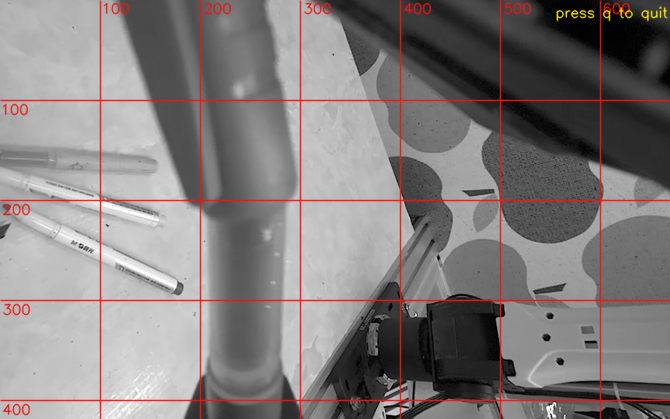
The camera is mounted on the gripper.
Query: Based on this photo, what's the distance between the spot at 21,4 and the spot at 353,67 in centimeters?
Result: 50.8 cm
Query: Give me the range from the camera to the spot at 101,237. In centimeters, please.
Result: 24.5 cm
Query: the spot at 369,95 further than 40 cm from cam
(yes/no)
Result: Yes
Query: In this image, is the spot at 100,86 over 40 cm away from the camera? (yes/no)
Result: No
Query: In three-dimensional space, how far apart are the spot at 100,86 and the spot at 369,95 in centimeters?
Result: 55.6 cm
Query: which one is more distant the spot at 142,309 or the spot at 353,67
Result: The spot at 353,67
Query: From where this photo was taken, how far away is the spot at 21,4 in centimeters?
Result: 21.6 cm
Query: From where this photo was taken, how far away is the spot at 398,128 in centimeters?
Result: 75.3 cm
